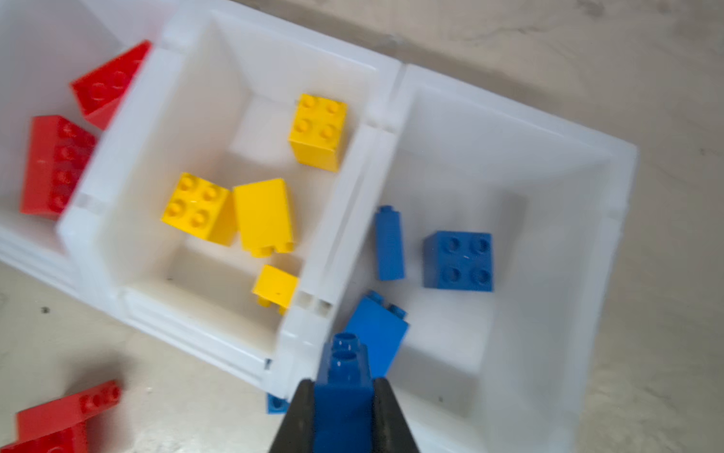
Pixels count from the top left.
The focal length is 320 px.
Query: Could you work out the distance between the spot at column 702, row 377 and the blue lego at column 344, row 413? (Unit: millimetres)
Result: 269 millimetres.
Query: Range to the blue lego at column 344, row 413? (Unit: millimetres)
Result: 81 millimetres.
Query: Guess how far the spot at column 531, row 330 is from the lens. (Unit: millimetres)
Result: 181 millimetres.
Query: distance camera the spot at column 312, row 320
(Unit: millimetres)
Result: 147 millimetres.
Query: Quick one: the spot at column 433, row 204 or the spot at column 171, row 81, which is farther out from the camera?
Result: The spot at column 433, row 204.
